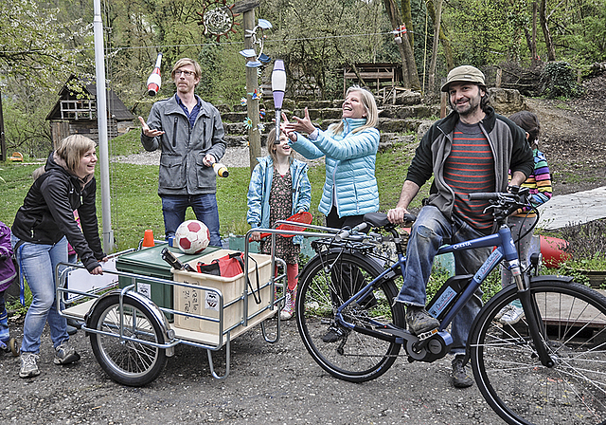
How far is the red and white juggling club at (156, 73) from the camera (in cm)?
411.3
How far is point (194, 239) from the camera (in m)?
3.730
